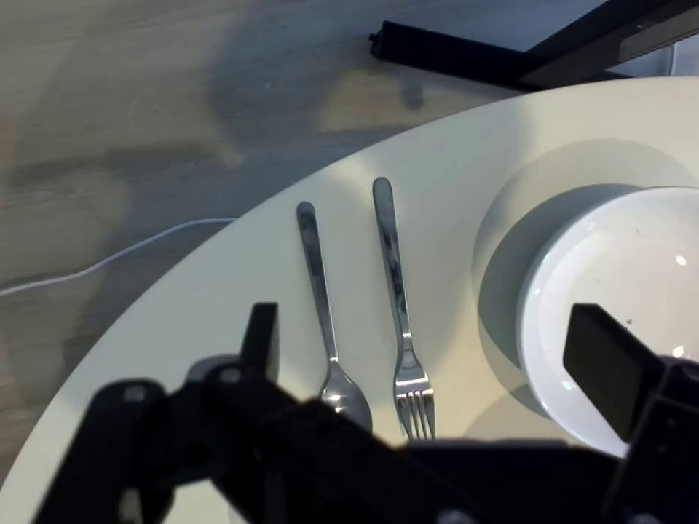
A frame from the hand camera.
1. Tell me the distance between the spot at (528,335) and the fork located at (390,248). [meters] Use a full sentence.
The fork located at (390,248) lies at a distance from the spot at (528,335) of about 0.109 meters.
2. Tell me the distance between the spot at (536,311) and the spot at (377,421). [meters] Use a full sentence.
The spot at (377,421) lies at a distance from the spot at (536,311) of about 0.143 meters.
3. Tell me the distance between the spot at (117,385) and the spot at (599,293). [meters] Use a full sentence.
The spot at (599,293) lies at a distance from the spot at (117,385) of about 0.362 meters.
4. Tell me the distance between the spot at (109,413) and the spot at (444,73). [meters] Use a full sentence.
The spot at (444,73) lies at a distance from the spot at (109,413) of about 1.075 meters.
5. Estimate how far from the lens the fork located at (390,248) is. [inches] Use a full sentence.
The camera is separated from the fork located at (390,248) by 15.2 inches.
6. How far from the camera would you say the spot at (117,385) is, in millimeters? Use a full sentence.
Relative to the camera, the spot at (117,385) sits at a depth of 105 millimeters.
